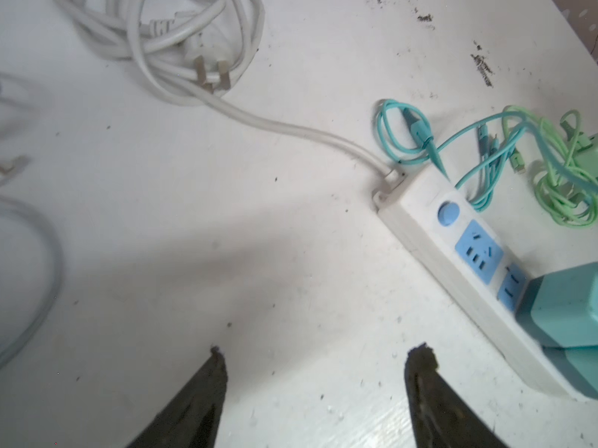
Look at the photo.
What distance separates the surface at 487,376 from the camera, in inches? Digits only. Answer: 7.1
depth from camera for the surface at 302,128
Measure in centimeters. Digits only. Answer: 19.9
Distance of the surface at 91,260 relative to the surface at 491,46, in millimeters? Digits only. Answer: 468
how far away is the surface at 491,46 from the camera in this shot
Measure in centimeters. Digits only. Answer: 31.2
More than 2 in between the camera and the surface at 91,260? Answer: yes
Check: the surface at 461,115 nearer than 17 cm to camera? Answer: no
